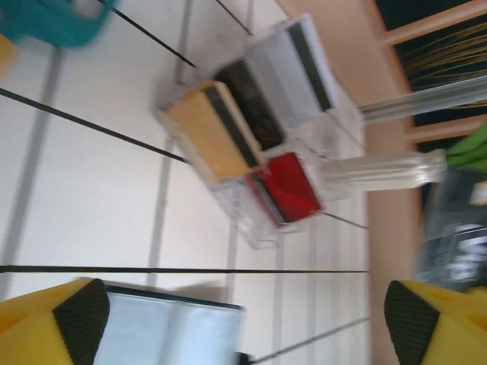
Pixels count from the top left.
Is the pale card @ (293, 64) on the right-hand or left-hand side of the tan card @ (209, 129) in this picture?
right
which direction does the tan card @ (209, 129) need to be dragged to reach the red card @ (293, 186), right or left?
right
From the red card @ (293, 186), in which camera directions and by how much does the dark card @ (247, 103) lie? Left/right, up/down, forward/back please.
left: 1.9 in, up: 2.8 in, back: 2.2 in
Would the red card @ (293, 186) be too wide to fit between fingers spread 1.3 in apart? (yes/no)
yes
